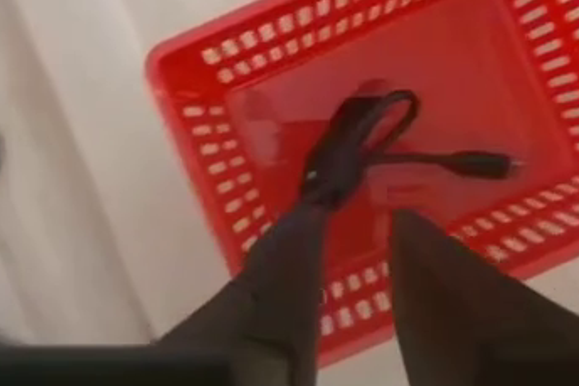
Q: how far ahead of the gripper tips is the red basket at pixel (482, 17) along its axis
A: Close to 0.13 m.
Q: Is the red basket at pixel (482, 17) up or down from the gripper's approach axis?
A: It's up in the gripper's frame.
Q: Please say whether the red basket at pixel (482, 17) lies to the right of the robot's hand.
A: Yes.
